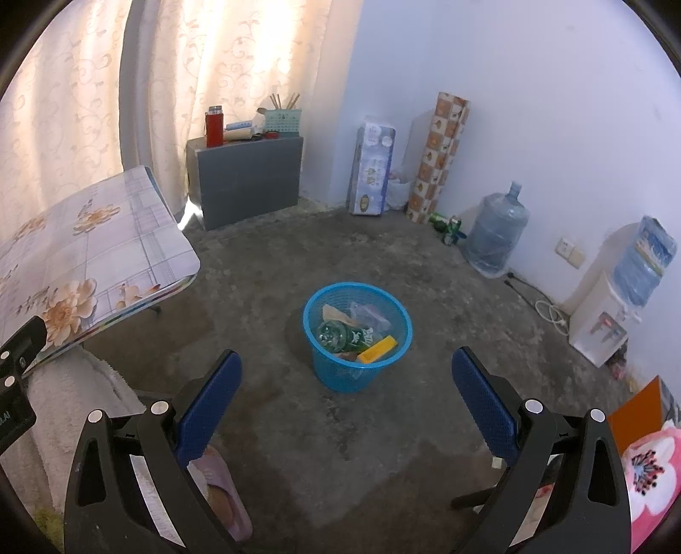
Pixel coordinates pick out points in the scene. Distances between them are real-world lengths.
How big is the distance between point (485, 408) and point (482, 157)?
153.1cm

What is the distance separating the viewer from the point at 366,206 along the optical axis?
141.0cm

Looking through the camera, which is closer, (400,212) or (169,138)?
(169,138)

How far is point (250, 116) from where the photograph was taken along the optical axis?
3.908ft

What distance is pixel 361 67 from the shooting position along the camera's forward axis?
98.8 cm

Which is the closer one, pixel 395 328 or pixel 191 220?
pixel 395 328

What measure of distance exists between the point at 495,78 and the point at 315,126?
41.79 inches

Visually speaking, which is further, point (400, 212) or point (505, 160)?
point (400, 212)

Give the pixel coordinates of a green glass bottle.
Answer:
[341, 335]

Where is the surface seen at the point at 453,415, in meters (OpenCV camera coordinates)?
(0.300, 0.390, 0.646)

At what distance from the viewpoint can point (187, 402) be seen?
6.7 centimetres

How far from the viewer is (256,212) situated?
4.146ft

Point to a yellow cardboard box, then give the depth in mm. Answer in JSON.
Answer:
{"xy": [377, 348], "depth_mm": 588}

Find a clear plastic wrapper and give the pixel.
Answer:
(368, 315)

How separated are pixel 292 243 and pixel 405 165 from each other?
0.978 metres

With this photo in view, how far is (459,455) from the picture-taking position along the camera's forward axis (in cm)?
55.1

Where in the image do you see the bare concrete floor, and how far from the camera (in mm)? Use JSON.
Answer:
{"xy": [298, 264], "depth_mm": 1042}

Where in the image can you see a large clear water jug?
[496, 235]

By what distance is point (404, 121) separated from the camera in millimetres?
1407

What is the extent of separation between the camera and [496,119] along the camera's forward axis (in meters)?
1.064

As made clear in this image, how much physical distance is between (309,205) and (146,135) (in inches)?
38.82

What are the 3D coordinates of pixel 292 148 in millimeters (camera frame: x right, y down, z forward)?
(-285, -656, 1176)

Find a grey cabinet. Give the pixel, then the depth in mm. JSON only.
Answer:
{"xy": [251, 179], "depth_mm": 1129}
